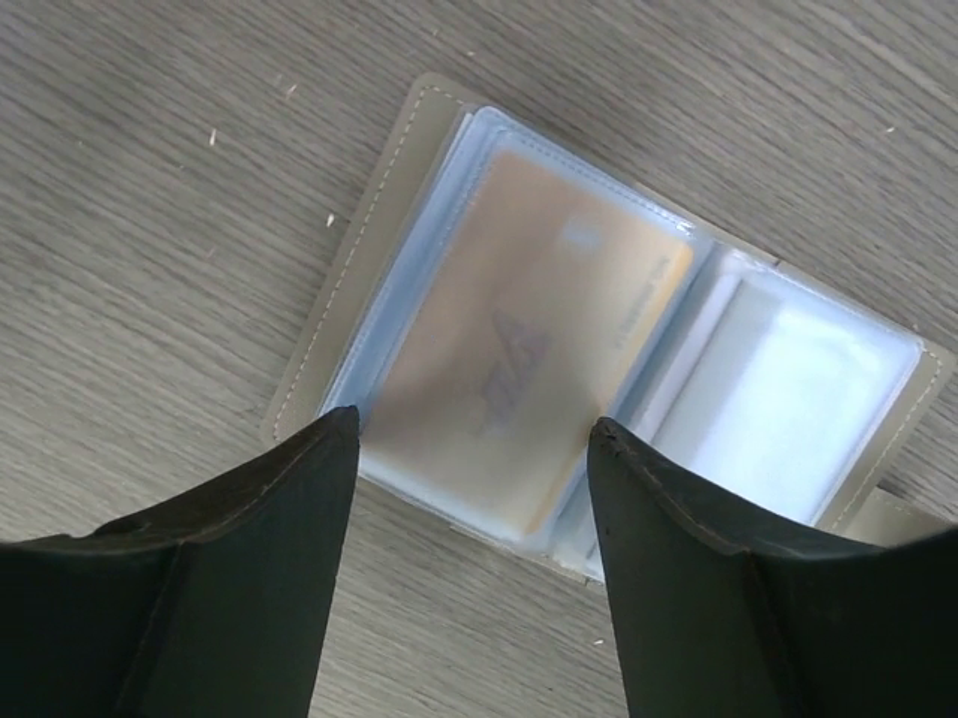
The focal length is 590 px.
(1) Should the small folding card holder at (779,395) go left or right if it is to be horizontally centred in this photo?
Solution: left
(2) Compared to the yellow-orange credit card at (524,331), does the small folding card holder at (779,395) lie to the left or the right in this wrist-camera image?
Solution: right
